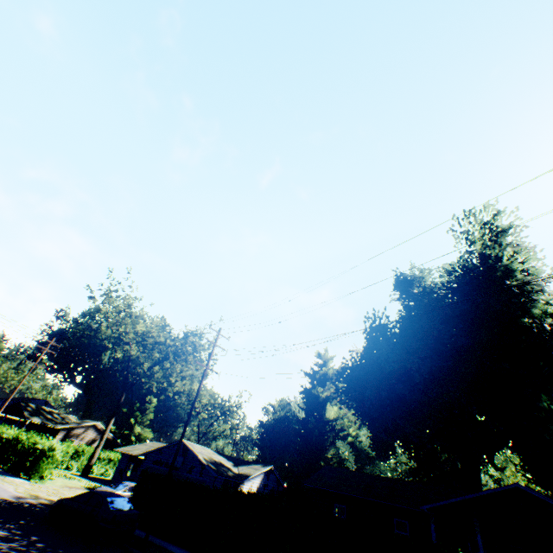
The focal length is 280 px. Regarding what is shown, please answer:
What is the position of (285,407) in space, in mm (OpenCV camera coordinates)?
(2005, 28924, 61094)

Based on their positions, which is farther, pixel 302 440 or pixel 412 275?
pixel 302 440

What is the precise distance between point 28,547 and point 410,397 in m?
32.4

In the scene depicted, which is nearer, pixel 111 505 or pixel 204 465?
pixel 111 505

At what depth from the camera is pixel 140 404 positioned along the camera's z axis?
223ft

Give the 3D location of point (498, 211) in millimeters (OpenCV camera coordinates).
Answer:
(20897, -6127, 25969)

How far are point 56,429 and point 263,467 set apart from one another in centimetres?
3474

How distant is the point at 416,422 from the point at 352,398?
6.43 meters

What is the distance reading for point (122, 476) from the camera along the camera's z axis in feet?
120

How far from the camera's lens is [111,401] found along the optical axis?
72125mm

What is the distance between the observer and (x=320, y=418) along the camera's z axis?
140ft

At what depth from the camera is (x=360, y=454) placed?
2532 inches

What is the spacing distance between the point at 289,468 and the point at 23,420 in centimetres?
4770

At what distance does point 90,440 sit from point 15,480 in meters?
29.6

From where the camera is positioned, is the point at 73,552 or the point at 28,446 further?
the point at 28,446

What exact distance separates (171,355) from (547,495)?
4805 centimetres

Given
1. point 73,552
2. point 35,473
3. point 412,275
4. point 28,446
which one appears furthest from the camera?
point 412,275

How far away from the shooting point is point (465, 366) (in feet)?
74.6

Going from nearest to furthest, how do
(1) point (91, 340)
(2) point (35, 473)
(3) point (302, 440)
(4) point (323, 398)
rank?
(2) point (35, 473)
(3) point (302, 440)
(4) point (323, 398)
(1) point (91, 340)

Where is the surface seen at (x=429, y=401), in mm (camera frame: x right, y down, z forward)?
(15982, 13011, 28812)

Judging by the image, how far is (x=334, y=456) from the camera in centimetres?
4056

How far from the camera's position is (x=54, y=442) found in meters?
25.4

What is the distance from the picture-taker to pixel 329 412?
138ft
